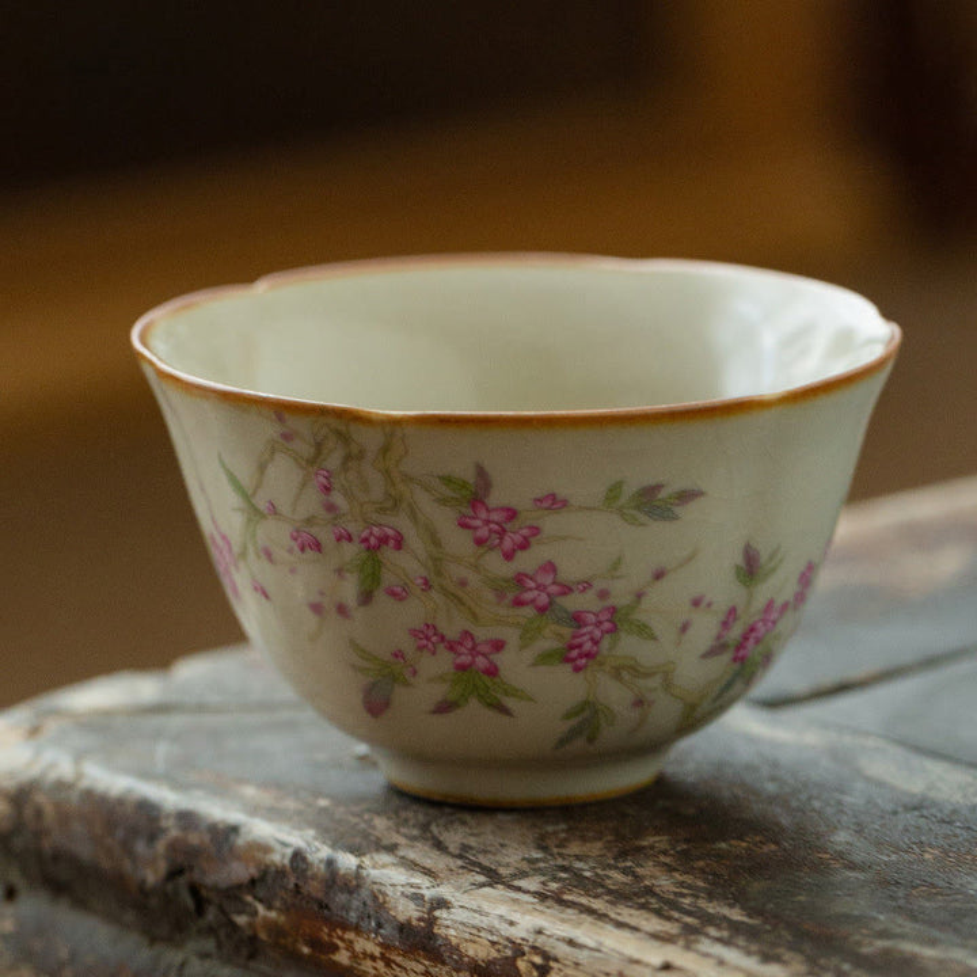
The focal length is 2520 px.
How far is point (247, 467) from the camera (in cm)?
26.8
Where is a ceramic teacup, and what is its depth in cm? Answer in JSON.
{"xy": [519, 494], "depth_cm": 25.8}
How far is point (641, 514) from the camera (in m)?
0.260
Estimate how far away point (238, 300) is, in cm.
30.4
